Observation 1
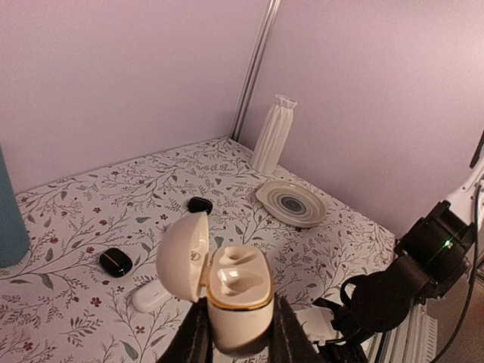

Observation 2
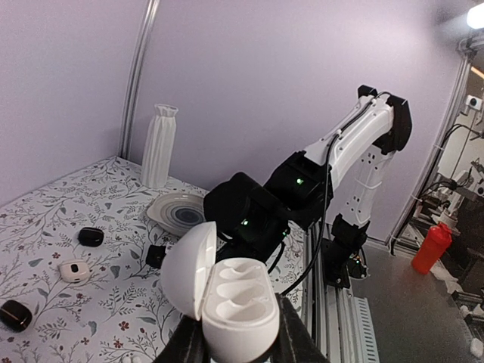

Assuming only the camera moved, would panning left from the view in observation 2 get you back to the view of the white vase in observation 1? yes
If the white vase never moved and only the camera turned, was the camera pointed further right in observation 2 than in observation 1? yes
